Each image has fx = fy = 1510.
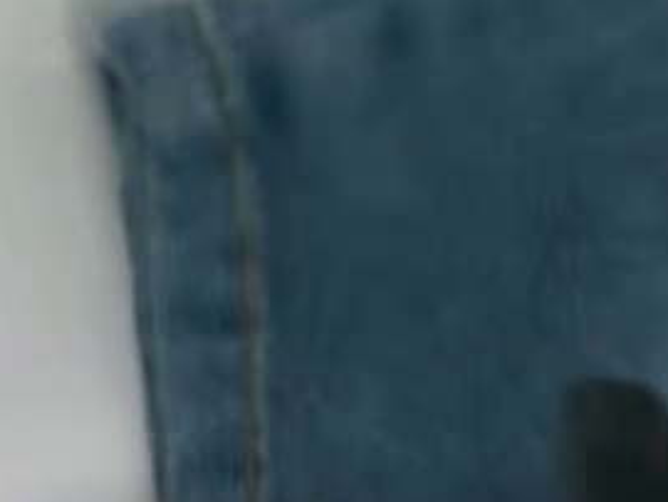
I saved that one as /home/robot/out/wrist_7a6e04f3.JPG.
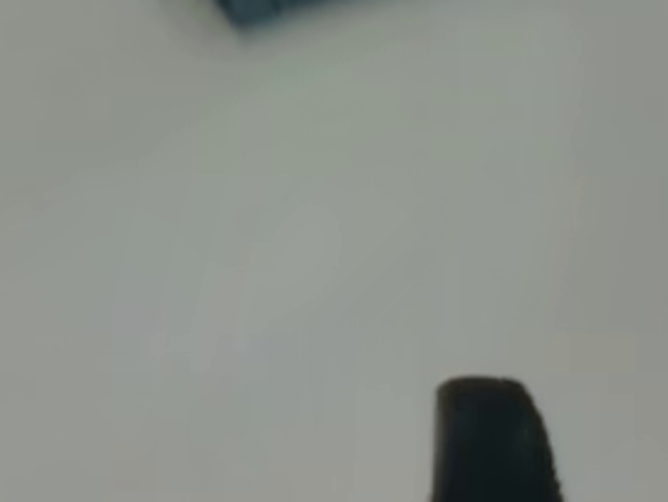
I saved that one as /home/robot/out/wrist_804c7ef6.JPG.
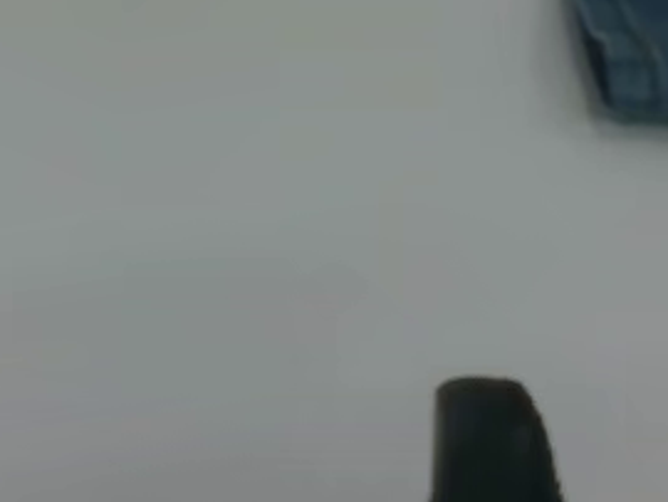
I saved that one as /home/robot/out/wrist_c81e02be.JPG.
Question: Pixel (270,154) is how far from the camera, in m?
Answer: 0.511m

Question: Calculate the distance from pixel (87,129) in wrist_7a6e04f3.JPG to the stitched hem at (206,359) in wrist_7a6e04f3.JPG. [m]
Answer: 0.044m

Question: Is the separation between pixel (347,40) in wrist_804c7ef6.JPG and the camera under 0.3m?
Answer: no

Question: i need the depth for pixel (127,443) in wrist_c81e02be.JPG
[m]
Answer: 0.455m

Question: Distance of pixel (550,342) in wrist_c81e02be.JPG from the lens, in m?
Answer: 0.476m

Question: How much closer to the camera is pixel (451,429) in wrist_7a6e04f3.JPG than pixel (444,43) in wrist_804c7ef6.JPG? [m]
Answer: 0.278m

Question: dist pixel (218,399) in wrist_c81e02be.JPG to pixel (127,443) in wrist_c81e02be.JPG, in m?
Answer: 0.031m

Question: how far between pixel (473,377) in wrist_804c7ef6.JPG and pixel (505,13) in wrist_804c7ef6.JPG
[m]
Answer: 0.127m

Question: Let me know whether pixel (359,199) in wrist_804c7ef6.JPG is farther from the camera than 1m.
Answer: no

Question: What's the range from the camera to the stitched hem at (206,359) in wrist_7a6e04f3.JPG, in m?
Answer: 0.243m

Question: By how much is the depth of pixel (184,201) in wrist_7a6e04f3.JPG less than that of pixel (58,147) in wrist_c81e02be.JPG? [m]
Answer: 0.261m

